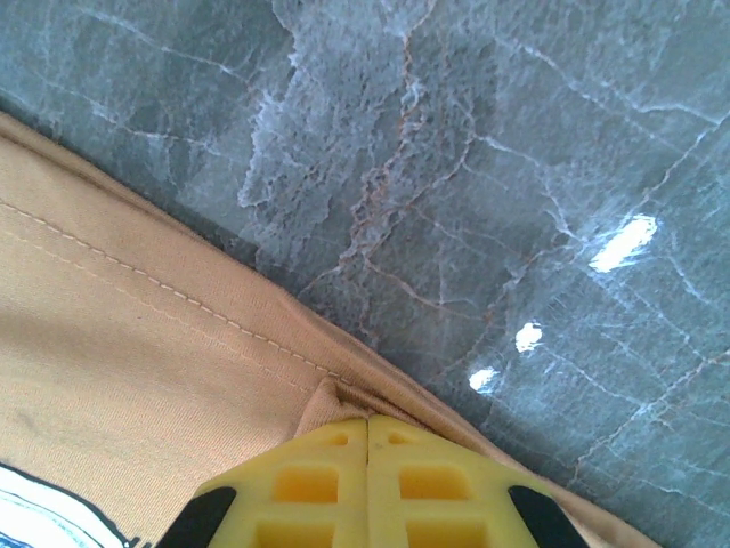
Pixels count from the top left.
> How far does the camera sit from point (699, 470)? No need to be exact. Reply in plain English.
It's about 95 millimeters away.
> Checking: how far is point (118, 168) from my camera right now? No need to be exact. Reply in plain English.
It's about 81 millimeters away.
> How far is point (508, 137) to point (106, 508)? No need to be exact. Reply in plain English.
Straight line: 126 millimeters.
> Is the camera closer to point (594, 144) than to point (106, 508)? Write 1 for yes and 0 for no.
1
> What is the depth value of point (508, 137)? No need to be exact. Reply in plain English.
About 75 millimeters from the camera.
